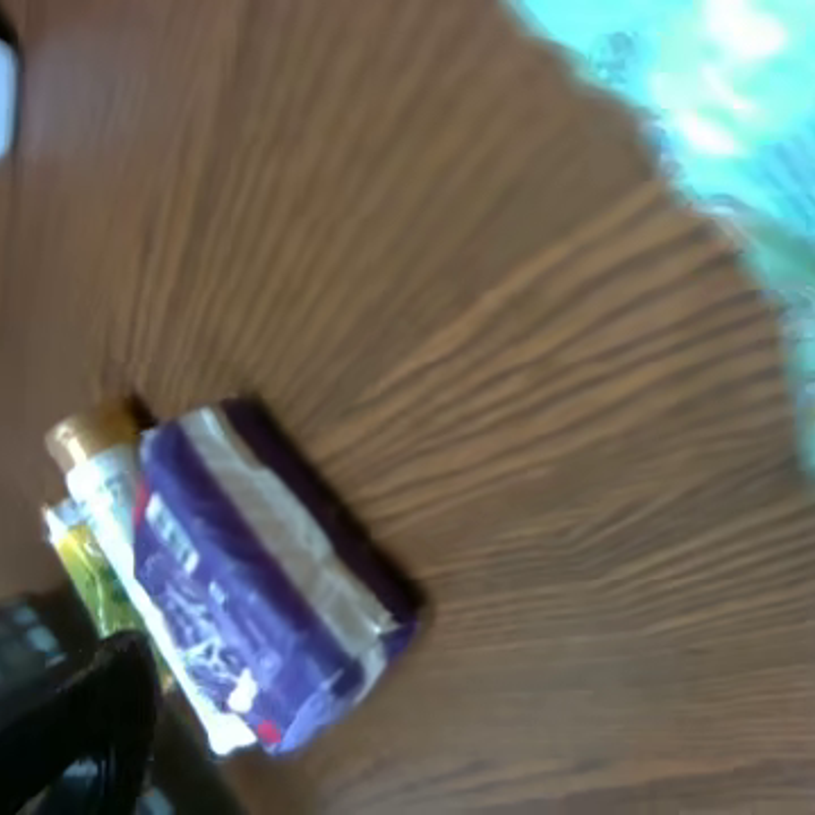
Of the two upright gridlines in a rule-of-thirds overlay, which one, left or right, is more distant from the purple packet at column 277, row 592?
Right.
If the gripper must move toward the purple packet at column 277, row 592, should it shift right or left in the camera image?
Left.
